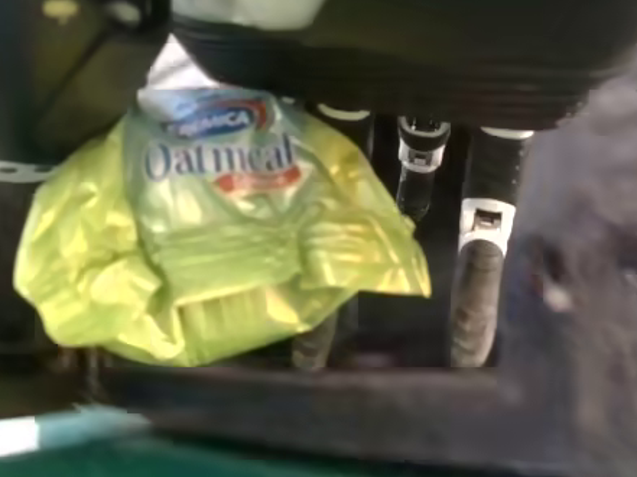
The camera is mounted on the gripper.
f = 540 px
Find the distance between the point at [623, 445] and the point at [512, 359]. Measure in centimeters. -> roughly 5.5 cm
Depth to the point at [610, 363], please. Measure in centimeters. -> roughly 17.2 cm
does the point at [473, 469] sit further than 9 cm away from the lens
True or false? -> true
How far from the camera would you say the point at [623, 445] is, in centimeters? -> roughly 16.4 cm
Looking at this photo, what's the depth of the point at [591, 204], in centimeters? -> roughly 18.7 cm
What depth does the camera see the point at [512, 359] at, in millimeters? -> roughly 201 mm
